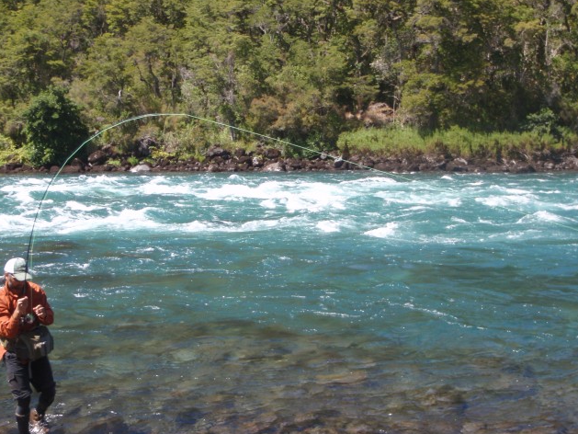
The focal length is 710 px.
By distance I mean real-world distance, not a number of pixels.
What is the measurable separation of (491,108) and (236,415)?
113ft

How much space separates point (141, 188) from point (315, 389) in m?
20.2

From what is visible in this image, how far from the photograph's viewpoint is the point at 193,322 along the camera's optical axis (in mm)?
9354

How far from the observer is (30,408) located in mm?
6495

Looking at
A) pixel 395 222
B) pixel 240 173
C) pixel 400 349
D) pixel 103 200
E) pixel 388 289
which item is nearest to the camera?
pixel 400 349

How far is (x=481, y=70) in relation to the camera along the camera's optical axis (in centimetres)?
3704

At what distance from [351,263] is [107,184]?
55.7 ft

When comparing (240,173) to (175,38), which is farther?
(175,38)

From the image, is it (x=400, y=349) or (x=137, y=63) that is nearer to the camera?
(x=400, y=349)

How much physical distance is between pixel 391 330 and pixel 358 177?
20680 mm

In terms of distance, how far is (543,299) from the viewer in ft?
34.0

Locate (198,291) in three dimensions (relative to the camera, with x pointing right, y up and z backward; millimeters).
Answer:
(-1391, -1142, -10953)

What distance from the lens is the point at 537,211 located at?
19249 millimetres

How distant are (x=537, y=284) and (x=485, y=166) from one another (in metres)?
22.6

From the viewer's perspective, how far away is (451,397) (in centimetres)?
687

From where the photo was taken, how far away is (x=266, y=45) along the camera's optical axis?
40.8 metres

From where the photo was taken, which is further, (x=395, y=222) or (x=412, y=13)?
(x=412, y=13)

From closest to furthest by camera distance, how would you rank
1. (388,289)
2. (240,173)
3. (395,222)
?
(388,289) → (395,222) → (240,173)

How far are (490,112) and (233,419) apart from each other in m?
34.4

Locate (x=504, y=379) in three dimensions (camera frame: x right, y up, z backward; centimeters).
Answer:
(219, -166, -733)

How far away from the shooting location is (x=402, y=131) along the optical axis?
124ft

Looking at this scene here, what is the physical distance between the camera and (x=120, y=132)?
37518mm

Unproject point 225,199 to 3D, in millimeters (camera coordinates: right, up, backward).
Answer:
(-2005, 537, -22453)
